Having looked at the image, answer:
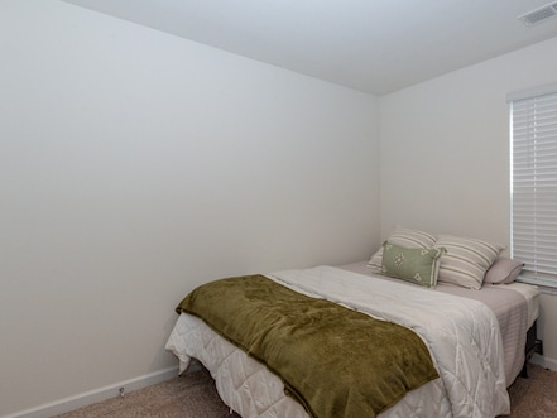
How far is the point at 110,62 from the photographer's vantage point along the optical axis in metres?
2.17

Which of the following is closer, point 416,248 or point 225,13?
point 225,13

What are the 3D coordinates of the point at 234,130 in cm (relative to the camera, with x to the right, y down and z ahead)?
(-36, -64, 267)

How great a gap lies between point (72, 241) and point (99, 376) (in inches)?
35.2

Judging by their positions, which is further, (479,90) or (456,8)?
(479,90)

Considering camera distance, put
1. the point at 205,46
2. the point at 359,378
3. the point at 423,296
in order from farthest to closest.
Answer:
the point at 205,46
the point at 423,296
the point at 359,378

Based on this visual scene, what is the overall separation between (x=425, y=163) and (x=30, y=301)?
3.34 meters

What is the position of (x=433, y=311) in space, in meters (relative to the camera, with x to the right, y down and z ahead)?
(0.83, 0.54, 1.68)

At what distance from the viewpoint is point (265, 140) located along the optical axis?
2.85m

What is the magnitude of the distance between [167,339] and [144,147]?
54.3 inches

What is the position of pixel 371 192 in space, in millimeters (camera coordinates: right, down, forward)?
(1066, -186, 3621)

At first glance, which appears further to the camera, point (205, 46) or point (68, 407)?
point (205, 46)

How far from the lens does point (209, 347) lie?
6.47ft

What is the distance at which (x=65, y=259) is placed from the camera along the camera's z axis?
6.65 feet

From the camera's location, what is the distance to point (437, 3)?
1.95 meters

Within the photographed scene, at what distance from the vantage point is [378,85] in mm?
3331

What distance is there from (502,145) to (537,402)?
1.89 meters

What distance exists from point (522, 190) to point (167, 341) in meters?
2.98

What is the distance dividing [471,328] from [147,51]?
105 inches

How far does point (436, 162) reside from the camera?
3119 mm

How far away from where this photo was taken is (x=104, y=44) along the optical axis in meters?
2.15

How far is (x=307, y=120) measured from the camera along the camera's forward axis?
10.2ft

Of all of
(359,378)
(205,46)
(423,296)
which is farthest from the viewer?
(205,46)
